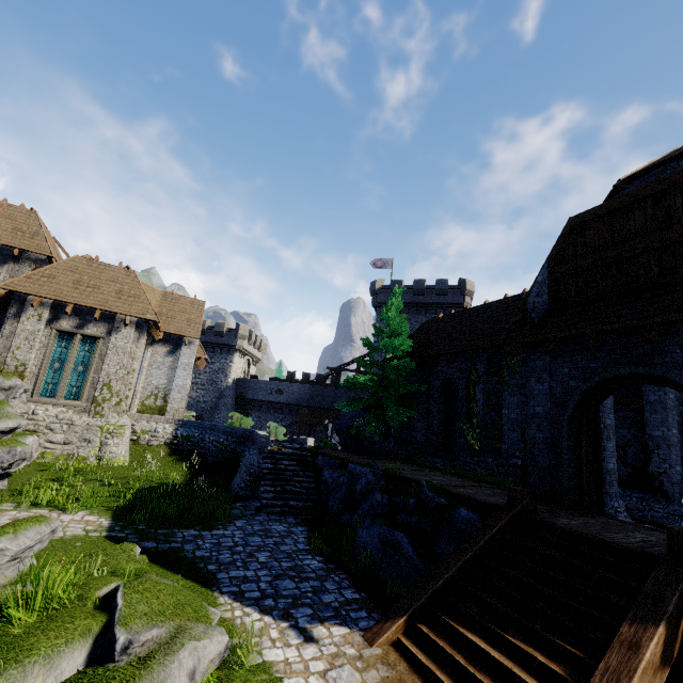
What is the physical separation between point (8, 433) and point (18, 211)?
16.5 metres

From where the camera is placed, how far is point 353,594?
748 centimetres

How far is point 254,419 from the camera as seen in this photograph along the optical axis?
43406 millimetres

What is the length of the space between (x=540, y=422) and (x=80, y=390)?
2115cm

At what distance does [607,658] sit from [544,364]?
7.94 m

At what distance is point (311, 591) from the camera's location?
24.2ft

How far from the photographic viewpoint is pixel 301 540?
10.3 meters

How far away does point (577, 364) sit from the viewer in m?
10.2

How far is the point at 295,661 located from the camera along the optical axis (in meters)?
5.33

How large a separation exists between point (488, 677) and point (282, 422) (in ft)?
128

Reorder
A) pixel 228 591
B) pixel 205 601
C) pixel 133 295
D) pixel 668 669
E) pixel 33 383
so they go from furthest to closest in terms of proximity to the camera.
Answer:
pixel 133 295, pixel 33 383, pixel 228 591, pixel 205 601, pixel 668 669

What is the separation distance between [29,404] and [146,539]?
501 inches

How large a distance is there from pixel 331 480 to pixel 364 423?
5.62 metres

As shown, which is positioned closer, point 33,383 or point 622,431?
point 622,431

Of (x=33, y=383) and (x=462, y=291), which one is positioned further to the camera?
(x=462, y=291)

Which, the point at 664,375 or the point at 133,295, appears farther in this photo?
the point at 133,295

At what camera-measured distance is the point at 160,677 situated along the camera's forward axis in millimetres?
4426

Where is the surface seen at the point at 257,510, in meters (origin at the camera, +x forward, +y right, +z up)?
(12.72, -3.12, -6.30)

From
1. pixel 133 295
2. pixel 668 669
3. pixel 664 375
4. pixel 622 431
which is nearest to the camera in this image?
pixel 668 669

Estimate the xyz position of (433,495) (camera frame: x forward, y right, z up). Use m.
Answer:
(8.99, 2.43, -4.06)

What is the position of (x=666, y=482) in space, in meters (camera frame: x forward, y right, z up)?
(13.97, 13.29, -5.78)

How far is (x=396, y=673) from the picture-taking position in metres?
5.32

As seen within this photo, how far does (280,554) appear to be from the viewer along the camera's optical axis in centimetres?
914
